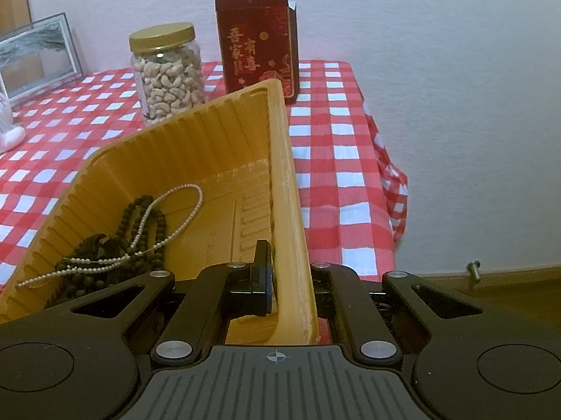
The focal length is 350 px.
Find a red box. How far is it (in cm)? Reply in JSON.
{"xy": [256, 44], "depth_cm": 46.7}
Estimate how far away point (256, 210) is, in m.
0.248
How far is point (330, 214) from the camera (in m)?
0.308
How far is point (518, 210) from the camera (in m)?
0.845
